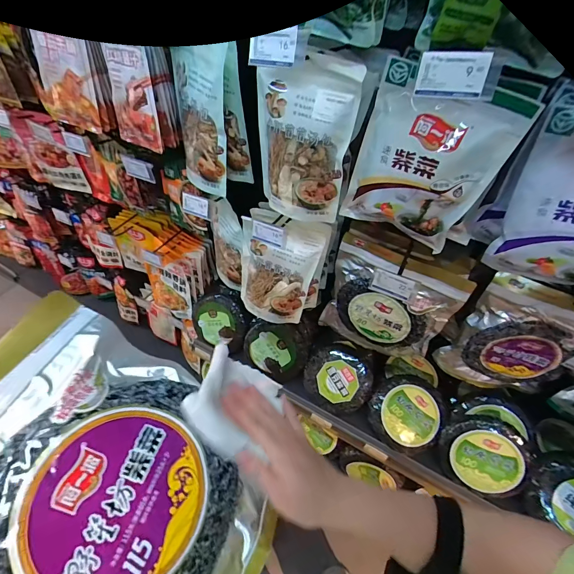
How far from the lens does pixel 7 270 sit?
2.00 metres

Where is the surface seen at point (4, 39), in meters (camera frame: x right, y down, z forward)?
(-0.701, -0.612, 0.808)

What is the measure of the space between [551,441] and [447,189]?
2.974ft

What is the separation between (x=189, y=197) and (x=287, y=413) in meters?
0.50

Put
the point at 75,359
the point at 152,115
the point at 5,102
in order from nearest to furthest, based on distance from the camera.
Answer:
1. the point at 75,359
2. the point at 152,115
3. the point at 5,102

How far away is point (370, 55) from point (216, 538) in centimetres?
73.2

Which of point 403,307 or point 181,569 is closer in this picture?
point 181,569

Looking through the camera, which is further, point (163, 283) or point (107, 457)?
point (163, 283)

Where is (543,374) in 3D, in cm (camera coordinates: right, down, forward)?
(59.2, 20.2, 75.4)

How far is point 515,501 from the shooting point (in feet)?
2.77

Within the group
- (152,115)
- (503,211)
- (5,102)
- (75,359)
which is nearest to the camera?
(75,359)

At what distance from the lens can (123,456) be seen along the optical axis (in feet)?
0.94

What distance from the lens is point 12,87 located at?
89.0 cm

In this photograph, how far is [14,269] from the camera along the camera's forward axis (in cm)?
192.0

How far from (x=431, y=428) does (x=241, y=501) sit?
0.78m

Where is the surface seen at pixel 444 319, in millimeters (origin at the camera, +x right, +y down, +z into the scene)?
(337, 70, 701)

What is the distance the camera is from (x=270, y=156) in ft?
2.01

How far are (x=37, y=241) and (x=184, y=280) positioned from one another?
1.19 meters

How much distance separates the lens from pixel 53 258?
5.407ft

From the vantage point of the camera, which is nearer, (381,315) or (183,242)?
(381,315)

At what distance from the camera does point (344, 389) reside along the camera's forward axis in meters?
1.01

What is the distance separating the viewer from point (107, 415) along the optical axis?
0.29 m

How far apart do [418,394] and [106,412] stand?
0.87 meters
